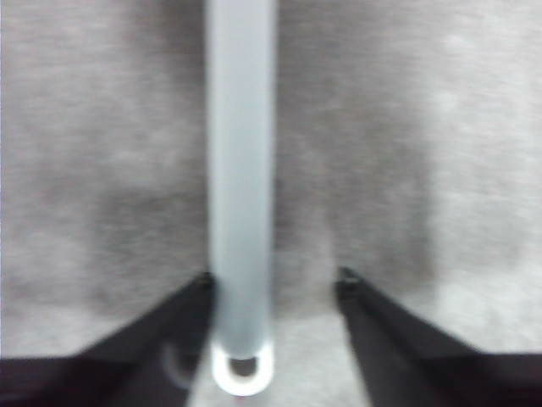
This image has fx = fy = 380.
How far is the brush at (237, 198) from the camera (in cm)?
11.7
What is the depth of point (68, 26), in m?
0.126
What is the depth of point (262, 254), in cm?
11.8
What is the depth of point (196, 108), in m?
0.130
